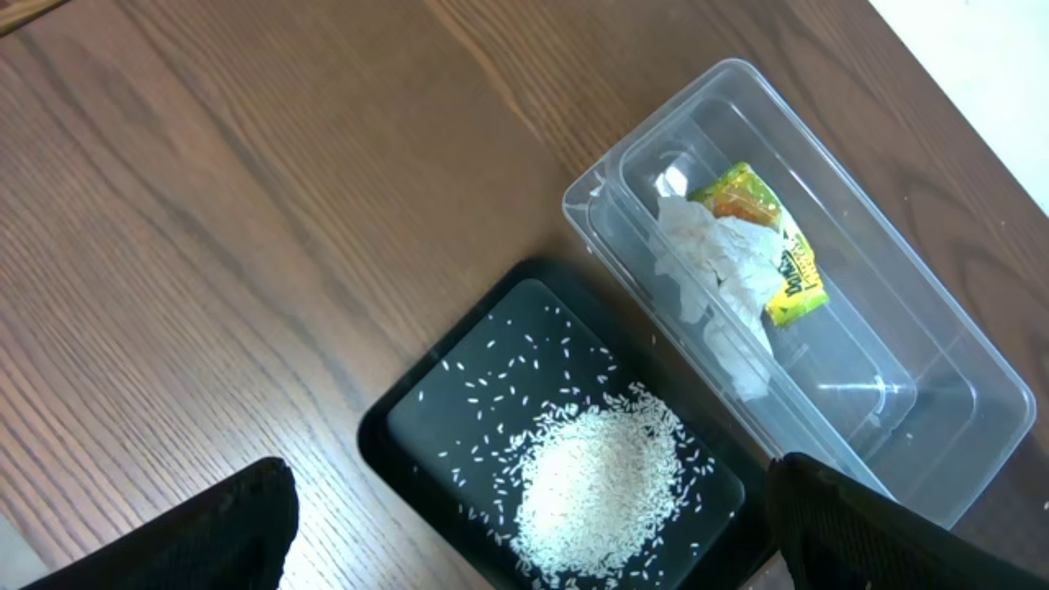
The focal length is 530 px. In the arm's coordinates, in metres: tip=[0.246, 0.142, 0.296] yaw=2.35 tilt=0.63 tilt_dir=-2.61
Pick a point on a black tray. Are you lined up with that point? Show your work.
Black tray: pixel (417, 428)
Where the gripper would land, going straight down: (451, 401)
Gap right in the picture ≈ -0.025 m
Gap up in the picture ≈ -0.019 m
Picture right, in the arm's axes = (cos(yaw), sin(yaw)) = (cos(2.35), sin(2.35)) = (-0.703, 0.711)
Picture up, in the arm's axes = (-sin(yaw), cos(yaw)) = (-0.711, -0.703)
Move = gap right × picture right + gap up × picture up = -0.025 × (-0.703, 0.711) + (-0.019) × (-0.711, -0.703) = (0.031, -0.004) m
Target = tip + move = (0.246, 0.142) + (0.031, -0.004) = (0.277, 0.138) m
Length of the move = √(0.031² + (-0.004)²) = 0.031 m
Lined up (within 0.02 m)? 0.031 ≥ 0.02, so no
